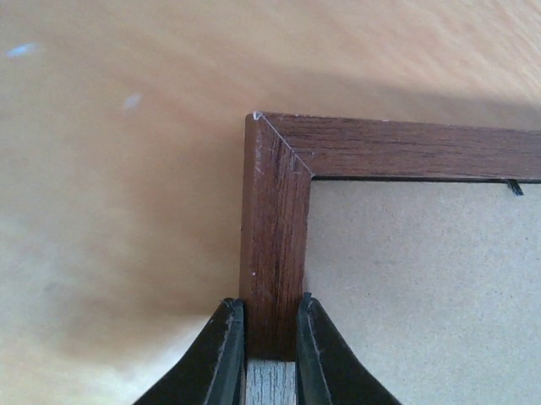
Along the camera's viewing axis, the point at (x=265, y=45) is 0.09 meters out.
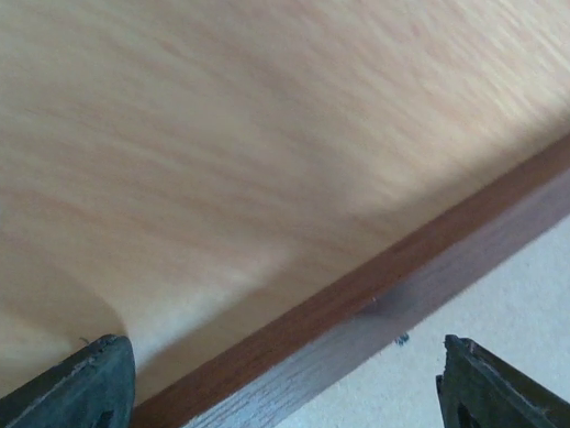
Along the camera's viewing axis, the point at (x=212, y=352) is 0.11 meters out.
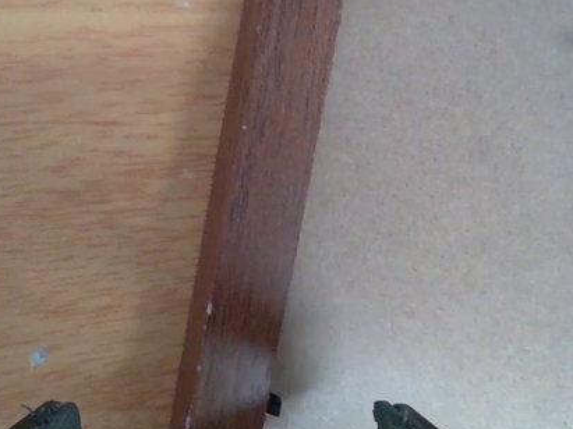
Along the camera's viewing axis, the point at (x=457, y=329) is 0.13 meters out.
